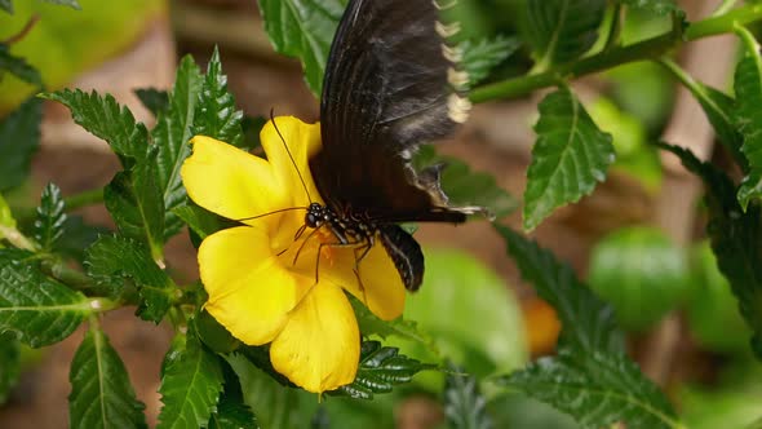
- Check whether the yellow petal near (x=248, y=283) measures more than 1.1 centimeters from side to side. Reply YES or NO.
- YES
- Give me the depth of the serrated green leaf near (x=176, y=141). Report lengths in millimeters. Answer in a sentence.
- The serrated green leaf near (x=176, y=141) is at a depth of 310 millimeters.
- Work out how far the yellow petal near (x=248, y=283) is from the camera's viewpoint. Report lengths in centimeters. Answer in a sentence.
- The camera sees the yellow petal near (x=248, y=283) at a depth of 27.1 centimeters.
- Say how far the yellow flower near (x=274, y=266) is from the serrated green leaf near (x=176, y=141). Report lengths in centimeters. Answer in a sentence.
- Going straight from the yellow flower near (x=274, y=266) to the serrated green leaf near (x=176, y=141) covers 4.6 centimeters.
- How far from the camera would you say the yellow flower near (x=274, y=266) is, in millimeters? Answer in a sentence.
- The camera is separated from the yellow flower near (x=274, y=266) by 279 millimeters.
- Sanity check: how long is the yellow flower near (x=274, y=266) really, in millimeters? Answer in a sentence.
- The length of the yellow flower near (x=274, y=266) is about 51 millimeters.
